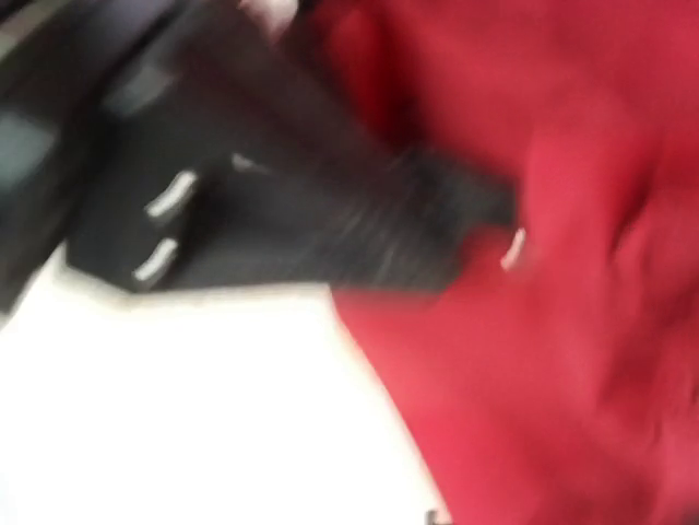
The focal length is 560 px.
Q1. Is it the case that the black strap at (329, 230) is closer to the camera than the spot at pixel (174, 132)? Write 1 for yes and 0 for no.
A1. 0

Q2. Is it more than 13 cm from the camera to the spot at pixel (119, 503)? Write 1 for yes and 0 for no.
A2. 1

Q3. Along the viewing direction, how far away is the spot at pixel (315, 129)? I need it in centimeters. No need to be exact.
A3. 10 cm

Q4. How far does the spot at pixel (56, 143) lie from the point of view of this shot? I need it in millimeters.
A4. 70 mm

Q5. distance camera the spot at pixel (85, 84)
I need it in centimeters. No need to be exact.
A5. 7 cm

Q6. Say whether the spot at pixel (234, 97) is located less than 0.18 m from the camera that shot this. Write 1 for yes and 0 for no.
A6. 1

